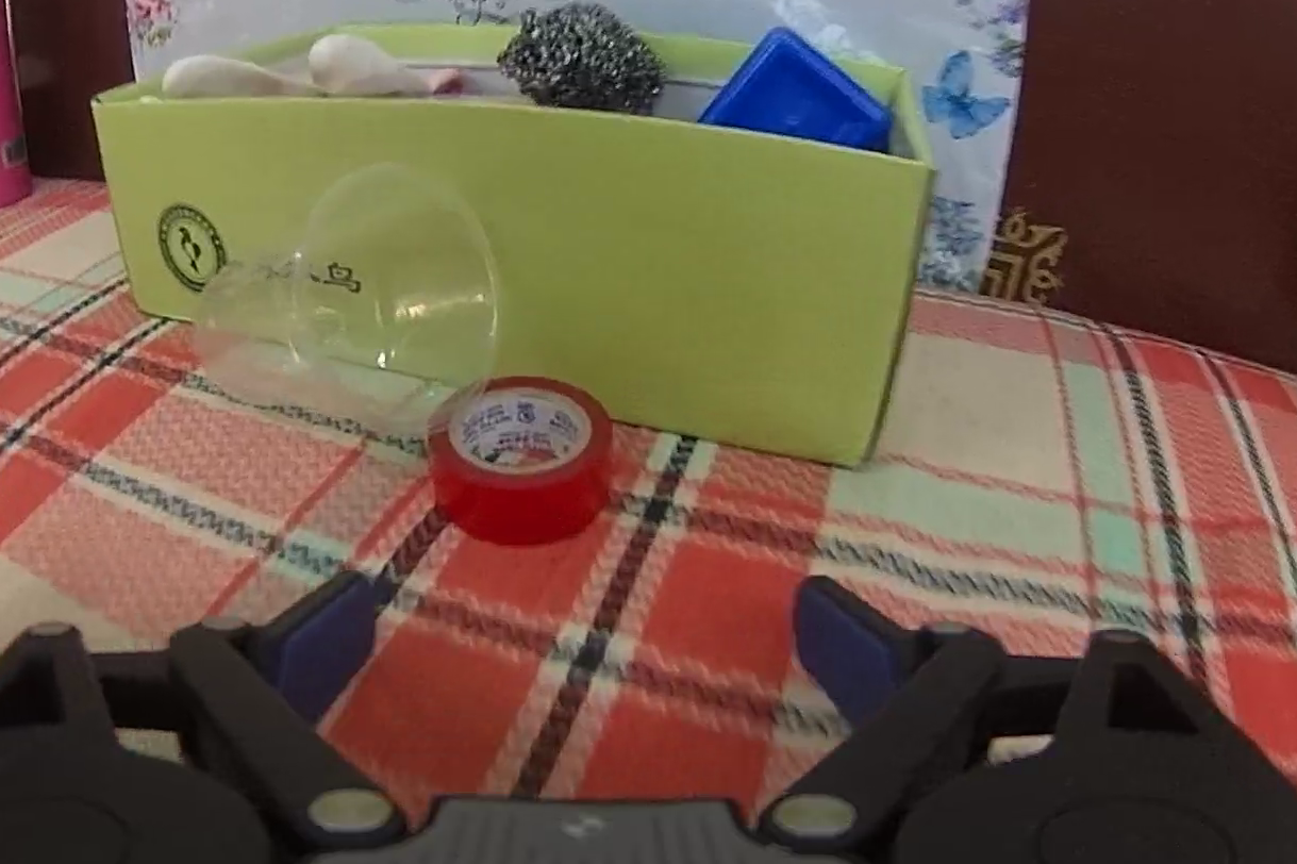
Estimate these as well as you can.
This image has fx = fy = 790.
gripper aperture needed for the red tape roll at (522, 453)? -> 4.3 centimetres
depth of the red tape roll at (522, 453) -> 19.0 centimetres
